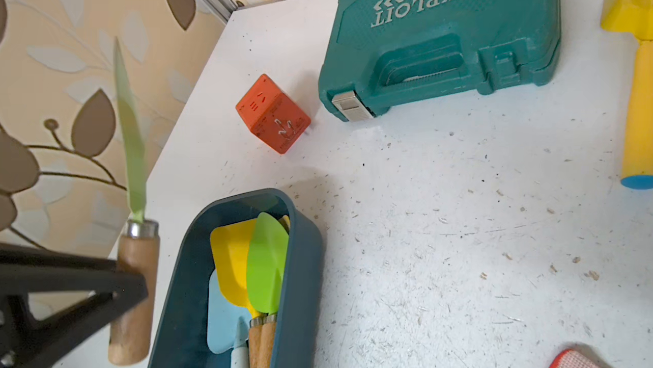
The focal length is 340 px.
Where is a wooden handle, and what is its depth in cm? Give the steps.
Position in the image: (642, 175)
Edge pixels: (642, 188), (650, 40)
Apparent size = sqrt((650 - 642)**2 + (188 - 40)**2) = 148 px
True size ~ 10.6 cm
Depth = focal length * true size / apparent size = 340 * 10.6 / 148 = 24.4 cm
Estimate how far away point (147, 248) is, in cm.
23.1
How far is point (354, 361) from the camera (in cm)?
30.7
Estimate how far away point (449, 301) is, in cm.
28.6
